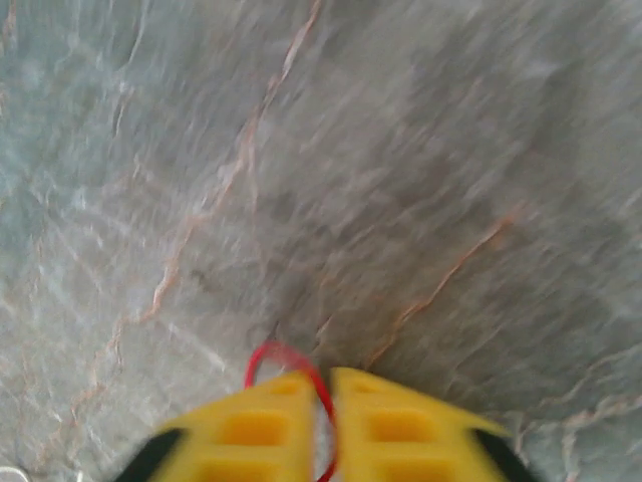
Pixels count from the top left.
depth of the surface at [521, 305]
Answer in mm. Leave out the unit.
72
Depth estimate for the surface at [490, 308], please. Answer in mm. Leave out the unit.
74
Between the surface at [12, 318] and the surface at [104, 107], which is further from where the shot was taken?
surface at [12, 318]
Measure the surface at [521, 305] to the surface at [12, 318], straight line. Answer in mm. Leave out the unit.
157
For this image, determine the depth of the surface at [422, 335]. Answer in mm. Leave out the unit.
81
